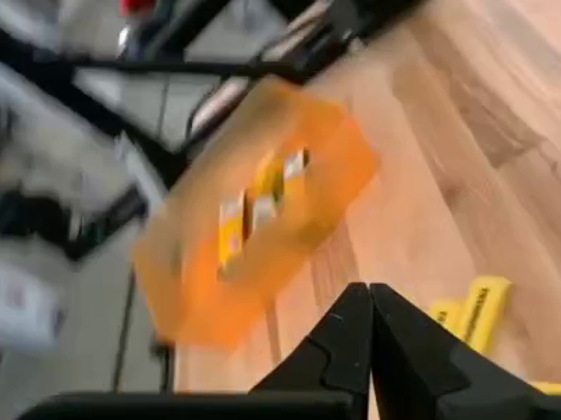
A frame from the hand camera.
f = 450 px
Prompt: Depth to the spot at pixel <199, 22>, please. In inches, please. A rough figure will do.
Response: roughly 37 in

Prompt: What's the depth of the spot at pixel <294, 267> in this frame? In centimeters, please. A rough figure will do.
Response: roughly 42 cm

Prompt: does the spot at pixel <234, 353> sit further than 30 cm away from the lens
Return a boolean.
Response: true

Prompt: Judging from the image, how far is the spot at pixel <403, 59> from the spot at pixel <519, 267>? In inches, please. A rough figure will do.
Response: roughly 11 in

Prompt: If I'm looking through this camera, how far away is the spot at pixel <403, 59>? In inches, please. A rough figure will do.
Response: roughly 19 in

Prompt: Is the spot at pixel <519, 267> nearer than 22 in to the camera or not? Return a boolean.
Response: true

